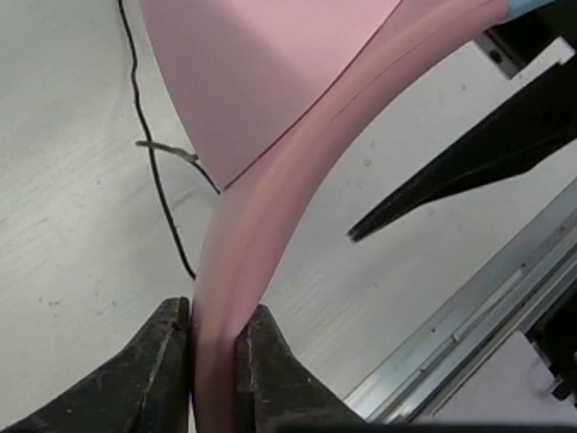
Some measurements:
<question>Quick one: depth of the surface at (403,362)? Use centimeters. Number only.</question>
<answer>43.7</answer>
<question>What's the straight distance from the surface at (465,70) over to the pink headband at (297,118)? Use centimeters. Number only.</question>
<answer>41.8</answer>
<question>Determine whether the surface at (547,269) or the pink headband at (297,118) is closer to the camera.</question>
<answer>pink headband at (297,118)</answer>
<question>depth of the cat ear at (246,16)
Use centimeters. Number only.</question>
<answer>10.7</answer>
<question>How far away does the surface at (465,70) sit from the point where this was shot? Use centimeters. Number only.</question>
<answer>49.7</answer>
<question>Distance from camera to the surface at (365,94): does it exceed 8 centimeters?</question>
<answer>yes</answer>
